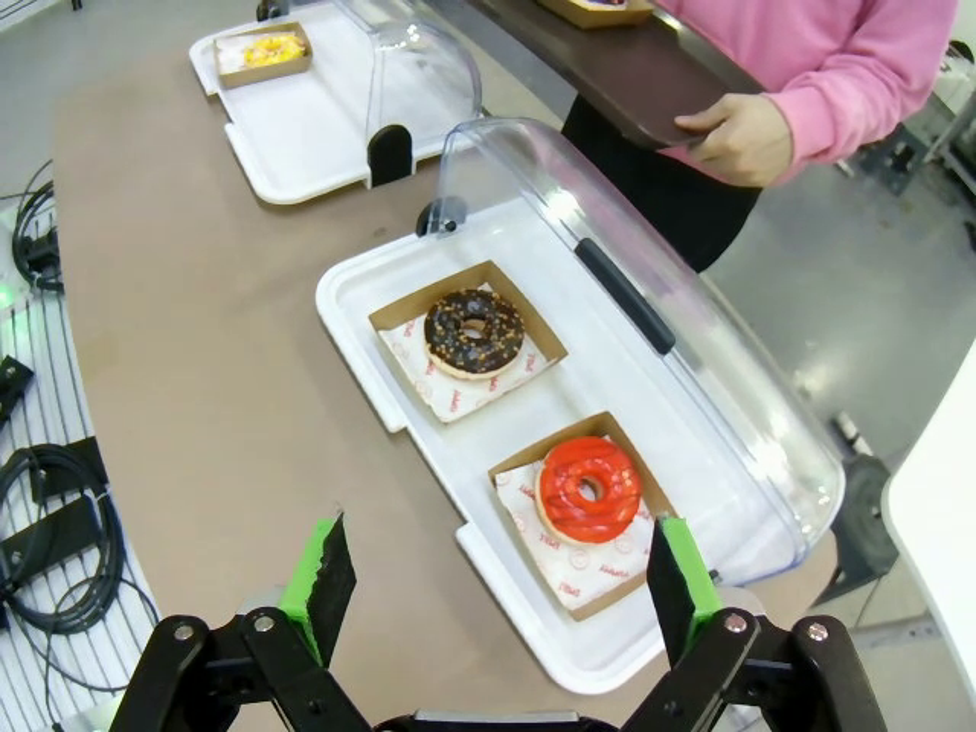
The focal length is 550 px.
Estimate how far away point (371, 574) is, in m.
0.424
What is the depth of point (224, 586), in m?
0.396
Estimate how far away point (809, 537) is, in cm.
30.7
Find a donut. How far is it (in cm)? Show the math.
Pixel: (581, 464)
Endpoints: (588, 436), (588, 543)
Size in pixels = 543 - 436 = 107 px
True size ≈ 9.1 cm
Distance = focal length × true size / size in pixels = 550 × 9.1 / 107 = 46.8 cm
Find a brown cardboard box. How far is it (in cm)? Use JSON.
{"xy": [601, 426], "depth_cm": 48.7}
